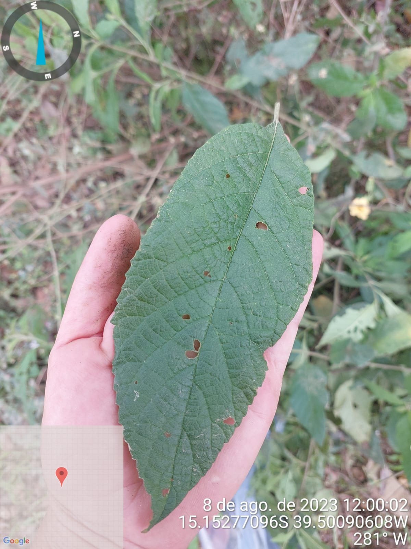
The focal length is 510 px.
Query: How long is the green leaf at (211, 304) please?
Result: 17.0 centimetres
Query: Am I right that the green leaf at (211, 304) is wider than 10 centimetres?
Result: no
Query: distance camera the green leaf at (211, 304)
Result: 20.1 centimetres
